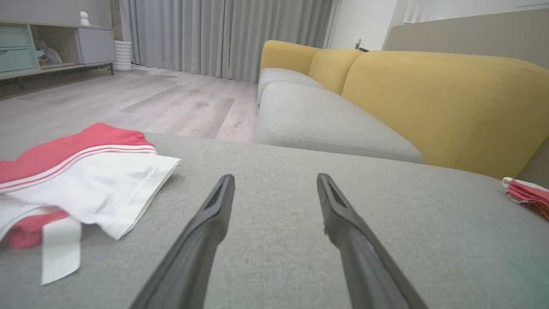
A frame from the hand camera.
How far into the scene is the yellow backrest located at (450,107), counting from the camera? about 0.702m
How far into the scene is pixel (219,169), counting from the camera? about 0.318m
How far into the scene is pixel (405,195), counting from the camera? about 0.332m
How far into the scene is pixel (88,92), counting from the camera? about 1.741m
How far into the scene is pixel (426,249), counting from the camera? about 0.237m
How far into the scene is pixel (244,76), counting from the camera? about 3.521m
